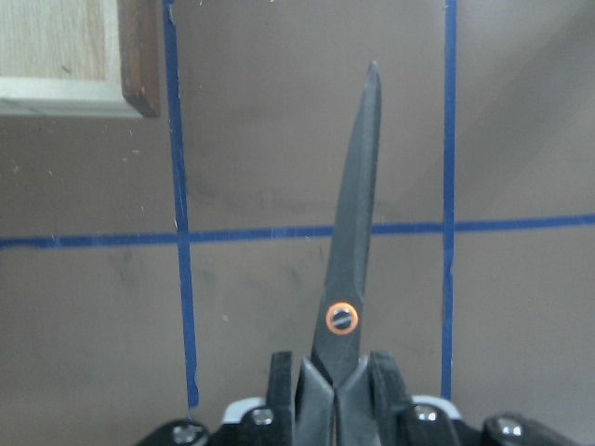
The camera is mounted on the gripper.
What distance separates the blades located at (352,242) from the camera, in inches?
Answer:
5.6
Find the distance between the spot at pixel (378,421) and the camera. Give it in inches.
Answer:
5.3
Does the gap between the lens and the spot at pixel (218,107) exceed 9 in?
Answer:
Yes.
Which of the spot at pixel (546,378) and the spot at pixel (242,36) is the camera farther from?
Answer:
spot at pixel (546,378)
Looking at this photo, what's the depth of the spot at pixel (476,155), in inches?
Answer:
15.5
